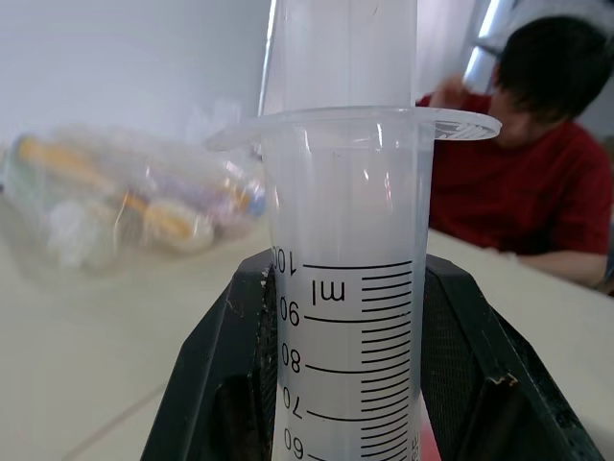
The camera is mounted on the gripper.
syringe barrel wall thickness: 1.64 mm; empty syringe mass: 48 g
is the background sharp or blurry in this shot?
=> blurry
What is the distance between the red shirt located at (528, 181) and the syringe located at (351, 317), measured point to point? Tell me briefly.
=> approx 93.8 cm
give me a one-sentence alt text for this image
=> A large clear plastic syringe with black markings is held between two black gripper fingers above a pale table.
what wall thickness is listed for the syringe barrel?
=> 1.64 mm
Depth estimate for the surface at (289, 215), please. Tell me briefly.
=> About 7.7 cm.
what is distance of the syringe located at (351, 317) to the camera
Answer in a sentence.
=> The camera is 7.4 cm from the syringe located at (351, 317).
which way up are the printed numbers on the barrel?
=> upside down
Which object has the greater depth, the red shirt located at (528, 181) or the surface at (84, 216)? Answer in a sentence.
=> The red shirt located at (528, 181), it's more distant.
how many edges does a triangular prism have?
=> 9
